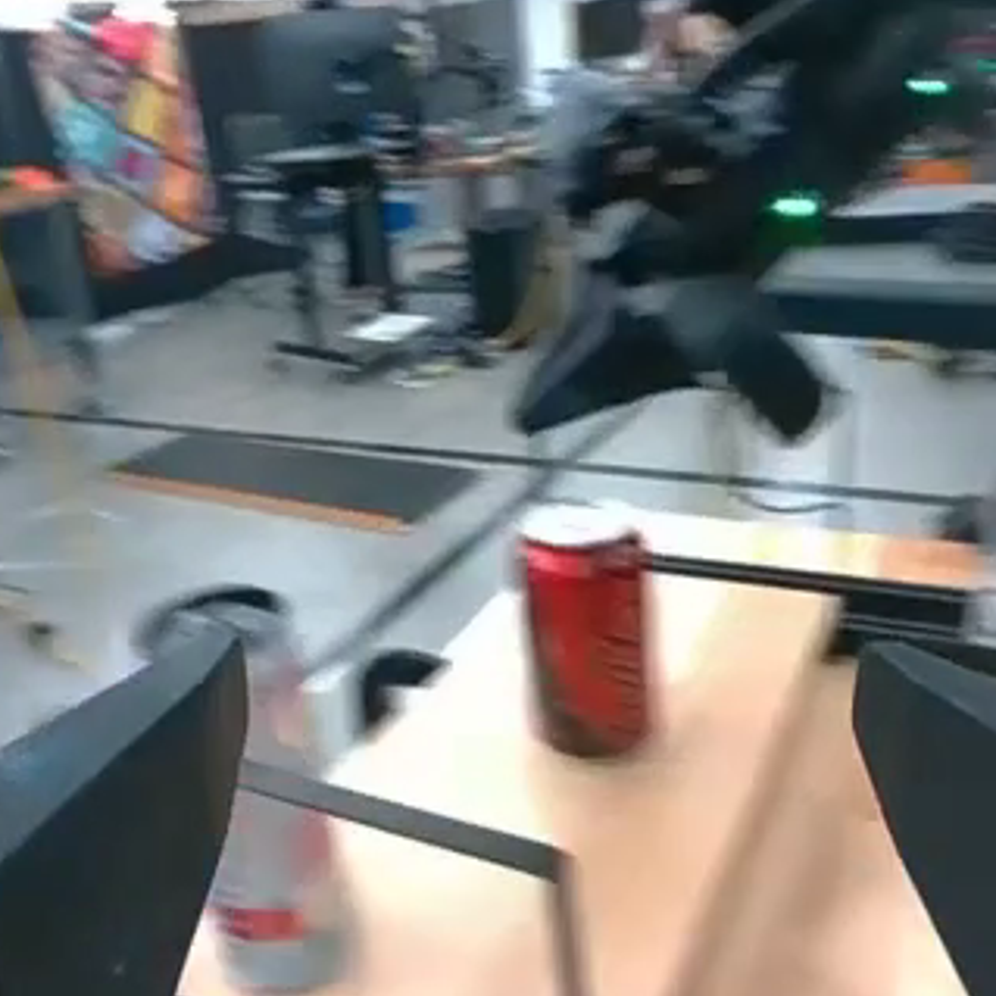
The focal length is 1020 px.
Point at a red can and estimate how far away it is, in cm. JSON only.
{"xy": [582, 538], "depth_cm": 46.9}
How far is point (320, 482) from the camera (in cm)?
343.4
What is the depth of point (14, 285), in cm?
423.0
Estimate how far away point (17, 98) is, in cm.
452.4
